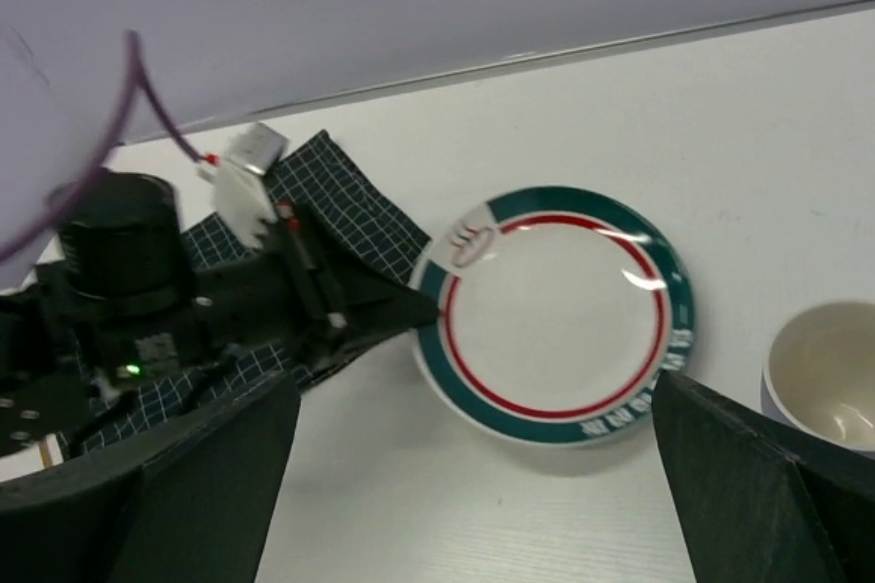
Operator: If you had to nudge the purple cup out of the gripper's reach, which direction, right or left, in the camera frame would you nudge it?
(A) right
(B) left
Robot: (A) right
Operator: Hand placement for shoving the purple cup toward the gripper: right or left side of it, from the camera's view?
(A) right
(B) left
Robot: (A) right
